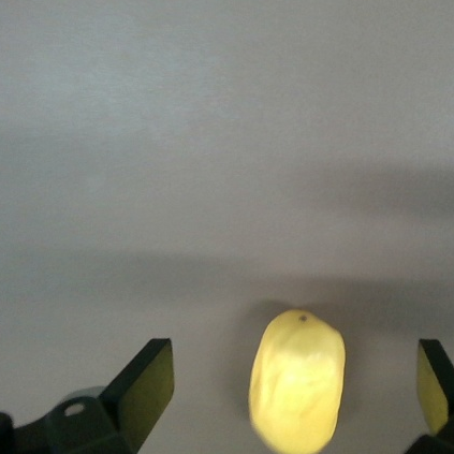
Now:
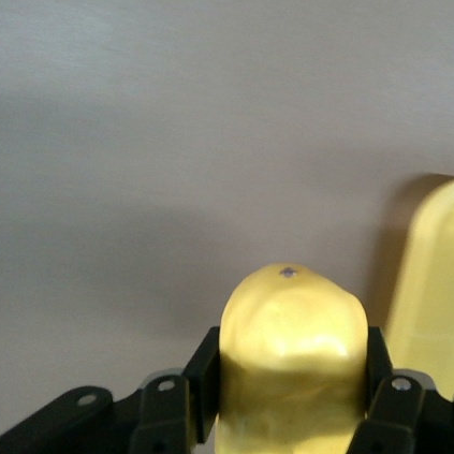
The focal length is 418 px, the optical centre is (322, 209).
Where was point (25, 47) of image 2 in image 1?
[389, 157]
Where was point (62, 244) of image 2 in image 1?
[399, 345]
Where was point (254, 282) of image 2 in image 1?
moved
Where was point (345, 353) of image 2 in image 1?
moved
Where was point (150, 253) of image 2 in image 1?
out of view
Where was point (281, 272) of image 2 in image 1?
moved
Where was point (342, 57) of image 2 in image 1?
out of view
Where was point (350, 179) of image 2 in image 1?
out of view
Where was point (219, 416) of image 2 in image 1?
on the gripper
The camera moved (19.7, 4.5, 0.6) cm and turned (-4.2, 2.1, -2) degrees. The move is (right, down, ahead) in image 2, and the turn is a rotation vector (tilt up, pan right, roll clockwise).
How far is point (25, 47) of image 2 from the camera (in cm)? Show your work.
Match in image 1: (389, 157)
Lens distortion: small
Without the rotation = (389, 157) rotated by (4.2, -2.1, 2) degrees = (376, 128)
Parallax in x = 376 - 25 = 351 px
Pixels from centre = 376 - 322 = 54 px
Depth = (focal length * move right - pixels from centre * move ahead) / parallax = (418 * 19.7 - 54 * 0.6) / 351 = (8234.6 - 32.4) / 351 = 8202.2 / 351 = 23.4 cm
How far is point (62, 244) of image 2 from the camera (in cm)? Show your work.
Match in image 1: (399, 345)
Lens distortion: small
Without the rotation = (399, 345) rotated by (4.2, -2.1, 2) degrees = (378, 313)
Parallax in x = 378 - 62 = 316 px
Pixels from centre = 378 - 322 = 56 px
Depth = (focal length * move right - pixels from centre * move ahead) / parallax = (418 * 19.7 - 56 * 0.6) / 316 = (8234.6 - 33.6) / 316 = 8201 / 316 = 26.0 cm
